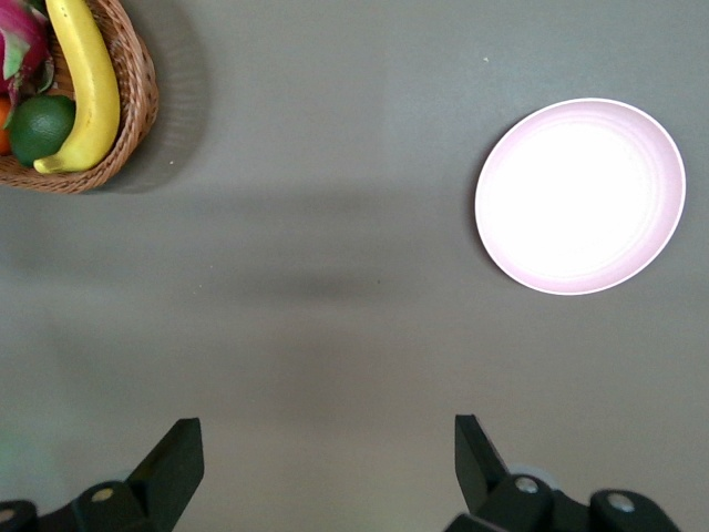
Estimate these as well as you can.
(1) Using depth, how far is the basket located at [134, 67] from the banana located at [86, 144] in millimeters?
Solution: 100
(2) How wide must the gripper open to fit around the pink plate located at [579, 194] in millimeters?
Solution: 198
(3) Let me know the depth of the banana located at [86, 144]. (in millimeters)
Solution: 451
